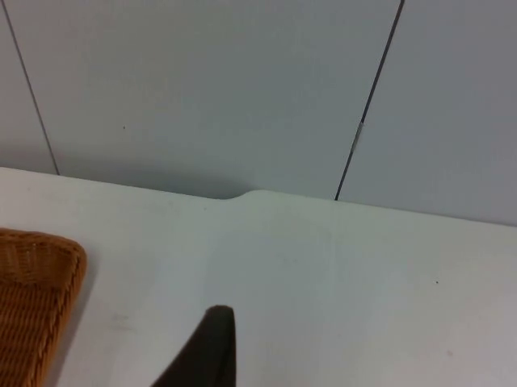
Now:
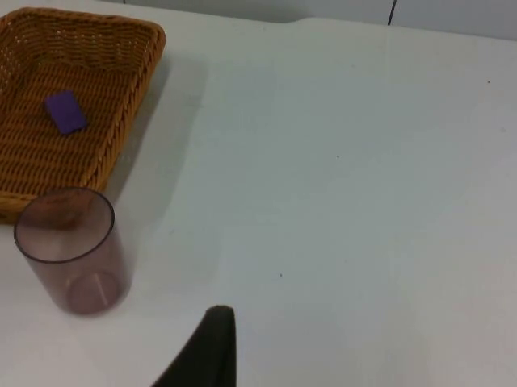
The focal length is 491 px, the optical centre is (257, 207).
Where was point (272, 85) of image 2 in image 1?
[208, 292]
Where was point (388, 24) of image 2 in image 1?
[336, 199]
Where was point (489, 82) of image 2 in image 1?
[436, 282]
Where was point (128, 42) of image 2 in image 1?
[48, 259]
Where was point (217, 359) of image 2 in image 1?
on the gripper
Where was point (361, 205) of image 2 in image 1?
out of view
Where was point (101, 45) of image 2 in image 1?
[17, 261]
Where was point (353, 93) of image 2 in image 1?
[294, 301]
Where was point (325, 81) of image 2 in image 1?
[266, 283]
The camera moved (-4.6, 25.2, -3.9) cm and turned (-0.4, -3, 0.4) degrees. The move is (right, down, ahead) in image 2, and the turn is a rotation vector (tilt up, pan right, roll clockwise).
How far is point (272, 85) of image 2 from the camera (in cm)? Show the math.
Same point in image 1: (208, 292)
Lens distortion: small
With the camera's turn undone = (208, 292) rotated by (0.4, 3, -0.4) degrees = (234, 288)
Disparity in y = 288 − 85 = 203 px
Pixels from centre = 288 − 207 = 81 px
Depth = (focal length × move down − pixels from centre × move ahead) ÷ disparity = (491 × 25.2 − 81 × (-3.9)) ÷ 203 = (12373.2 − (-315.9)) ÷ 203 = 12689.1 ÷ 203 = 62.5 cm
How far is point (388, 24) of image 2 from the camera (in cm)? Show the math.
Same point in image 1: (336, 199)
Lens distortion: small
With the camera's turn undone = (336, 199) rotated by (0.4, 3, -0.4) degrees = (363, 195)
Disparity in y = 195 − 24 = 171 px
Pixels from centre = 195 − 207 = -12 px
Depth = (focal length × move down − pixels from centre × move ahead) ÷ disparity = (491 × 25.2 − (-12) × (-3.9)) ÷ 171 = (12373.2 − 46.8) ÷ 171 = 12326.4 ÷ 171 = 72.1 cm
